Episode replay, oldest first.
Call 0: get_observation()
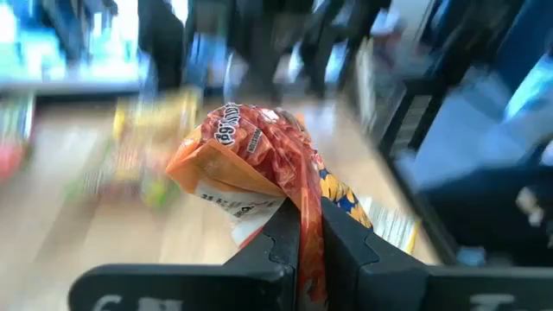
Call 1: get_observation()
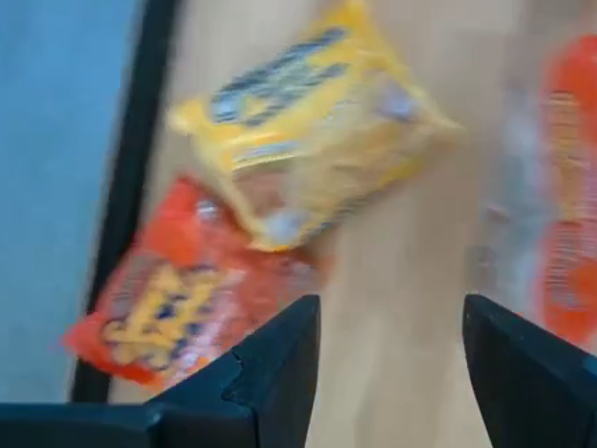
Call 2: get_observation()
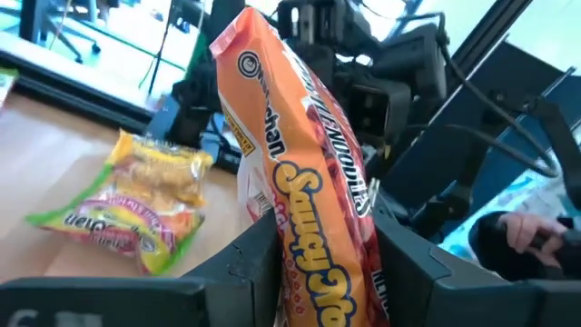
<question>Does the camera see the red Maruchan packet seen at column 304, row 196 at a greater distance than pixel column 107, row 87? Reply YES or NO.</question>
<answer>NO</answer>
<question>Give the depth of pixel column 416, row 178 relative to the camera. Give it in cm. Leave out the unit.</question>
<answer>289.6</answer>
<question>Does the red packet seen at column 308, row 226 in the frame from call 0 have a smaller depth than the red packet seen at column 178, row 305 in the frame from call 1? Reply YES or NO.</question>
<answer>YES</answer>
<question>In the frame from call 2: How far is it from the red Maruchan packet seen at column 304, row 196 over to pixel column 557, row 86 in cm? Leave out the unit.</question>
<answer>322.7</answer>
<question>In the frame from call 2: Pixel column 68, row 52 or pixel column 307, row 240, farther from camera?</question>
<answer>pixel column 68, row 52</answer>
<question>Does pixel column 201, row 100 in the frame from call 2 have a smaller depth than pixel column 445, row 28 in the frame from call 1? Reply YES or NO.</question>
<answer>NO</answer>
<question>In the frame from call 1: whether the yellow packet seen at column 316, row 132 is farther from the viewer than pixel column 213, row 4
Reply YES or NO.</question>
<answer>NO</answer>
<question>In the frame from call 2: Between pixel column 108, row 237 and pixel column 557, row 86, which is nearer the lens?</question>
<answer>pixel column 108, row 237</answer>
